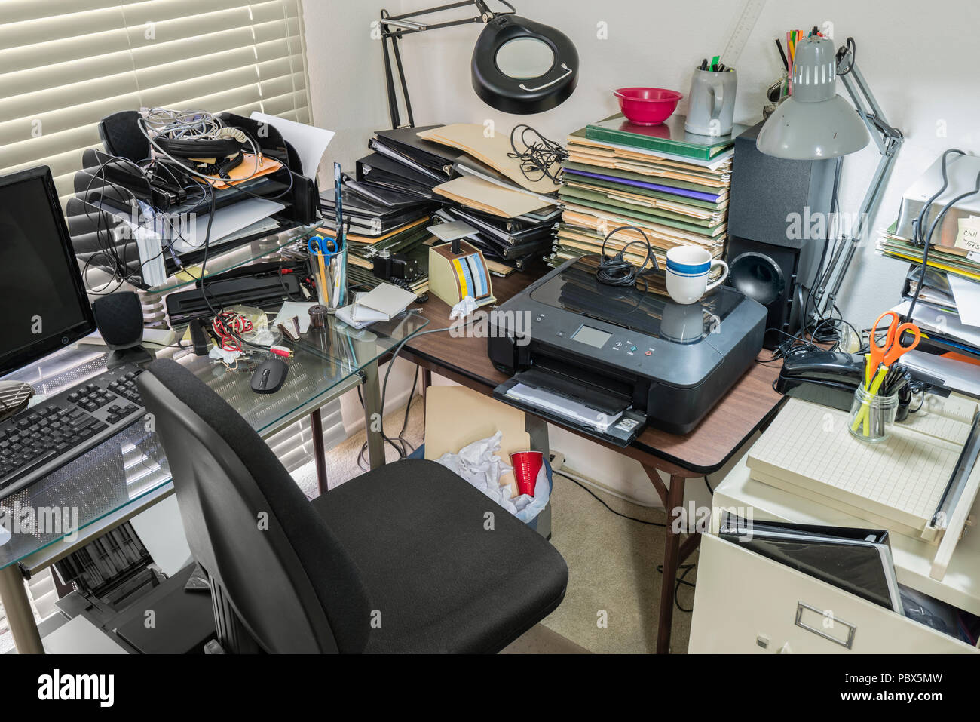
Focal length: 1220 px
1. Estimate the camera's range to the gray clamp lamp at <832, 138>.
~1910 millimetres
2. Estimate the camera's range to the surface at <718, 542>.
~1845 millimetres
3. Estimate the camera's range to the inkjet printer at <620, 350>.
~2043 millimetres
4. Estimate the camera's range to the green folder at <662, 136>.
~2213 millimetres
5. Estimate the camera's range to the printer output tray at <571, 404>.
~2063 millimetres
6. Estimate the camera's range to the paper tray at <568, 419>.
~2035 millimetres
